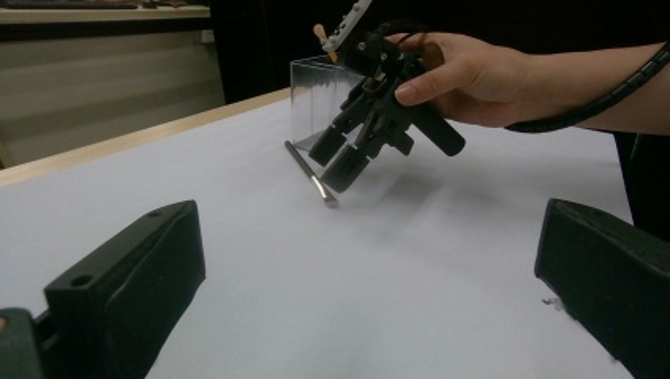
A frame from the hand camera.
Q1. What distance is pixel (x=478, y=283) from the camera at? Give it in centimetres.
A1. It's roughly 23.8 cm from the lens.

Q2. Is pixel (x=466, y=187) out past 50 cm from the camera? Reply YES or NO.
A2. NO.

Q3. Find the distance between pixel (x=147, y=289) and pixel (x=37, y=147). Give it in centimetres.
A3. approx 158.2 cm

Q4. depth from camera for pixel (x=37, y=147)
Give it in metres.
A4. The depth is 1.239 m.

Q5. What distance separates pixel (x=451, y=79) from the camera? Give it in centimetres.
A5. That's 26.3 cm.

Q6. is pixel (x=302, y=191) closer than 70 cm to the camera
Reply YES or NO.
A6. YES.

